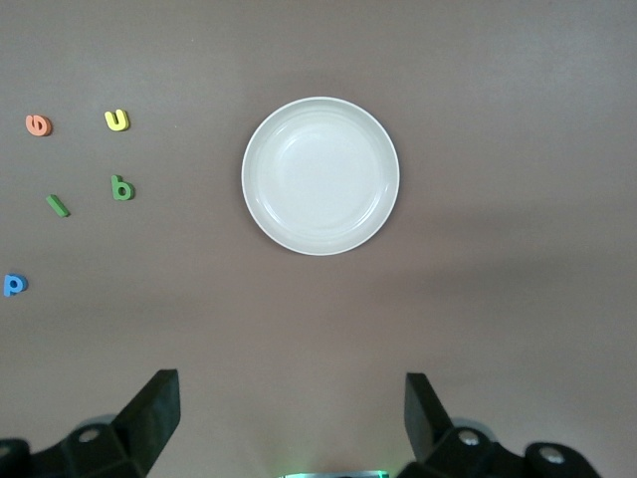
The real-world distance between the beige plate near (319, 175) and the spot at pixel (219, 73) is approximately one hundred seventy-eight millimetres.
The spot at pixel (46, 430) has a depth from the camera of six hundred eleven millimetres.
Seen from the camera, the spot at pixel (219, 73) lies at a depth of four hundred seventy-six millimetres.
The spot at pixel (124, 291) is at a depth of five hundred fifty-one millimetres.
